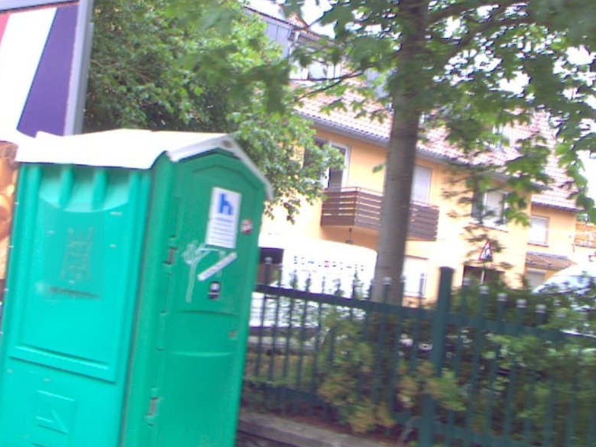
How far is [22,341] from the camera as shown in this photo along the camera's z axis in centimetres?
437

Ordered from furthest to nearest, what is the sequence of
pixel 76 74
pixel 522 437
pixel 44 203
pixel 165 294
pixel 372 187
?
pixel 372 187 → pixel 76 74 → pixel 522 437 → pixel 44 203 → pixel 165 294

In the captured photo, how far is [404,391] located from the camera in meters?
4.49

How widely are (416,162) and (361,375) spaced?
5.30 feet

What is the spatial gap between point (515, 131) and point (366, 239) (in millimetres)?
15988

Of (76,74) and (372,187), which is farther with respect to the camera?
(372,187)

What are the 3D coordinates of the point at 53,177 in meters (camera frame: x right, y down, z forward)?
(-1.46, -0.26, 4.51)

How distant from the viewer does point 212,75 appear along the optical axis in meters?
4.24

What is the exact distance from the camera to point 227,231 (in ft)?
14.4

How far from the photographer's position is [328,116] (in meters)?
8.17

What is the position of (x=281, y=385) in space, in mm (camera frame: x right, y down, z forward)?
(-118, 1083, 5142)

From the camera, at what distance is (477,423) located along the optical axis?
4.48m

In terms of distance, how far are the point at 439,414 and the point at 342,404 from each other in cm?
64

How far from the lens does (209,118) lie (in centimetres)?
1142

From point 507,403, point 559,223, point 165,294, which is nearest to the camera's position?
point 165,294

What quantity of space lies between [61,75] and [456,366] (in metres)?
4.09

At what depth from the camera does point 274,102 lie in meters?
4.25

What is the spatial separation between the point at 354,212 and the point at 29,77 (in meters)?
14.5

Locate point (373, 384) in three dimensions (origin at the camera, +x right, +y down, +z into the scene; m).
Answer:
(0.50, 1.03, 4.89)

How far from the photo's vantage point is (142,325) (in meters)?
3.97

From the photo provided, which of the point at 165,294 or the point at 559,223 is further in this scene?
the point at 559,223

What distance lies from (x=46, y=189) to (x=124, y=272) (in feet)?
2.71

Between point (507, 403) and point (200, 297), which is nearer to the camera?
point (200, 297)
